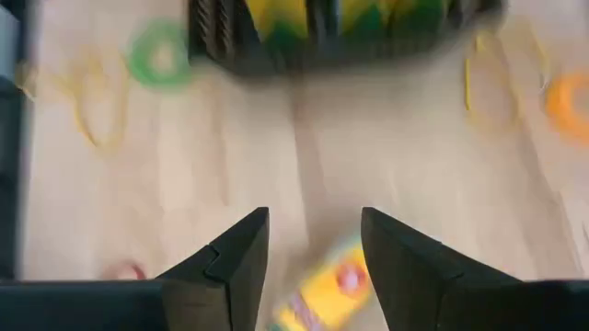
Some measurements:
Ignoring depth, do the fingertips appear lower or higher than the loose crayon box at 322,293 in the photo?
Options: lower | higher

higher

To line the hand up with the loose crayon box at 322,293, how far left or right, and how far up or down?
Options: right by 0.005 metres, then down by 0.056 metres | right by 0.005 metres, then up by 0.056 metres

right by 0.005 metres, then down by 0.056 metres

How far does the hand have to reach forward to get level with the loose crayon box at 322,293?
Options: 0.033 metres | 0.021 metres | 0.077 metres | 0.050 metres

0.021 metres

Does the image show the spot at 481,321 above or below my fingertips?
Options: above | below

below

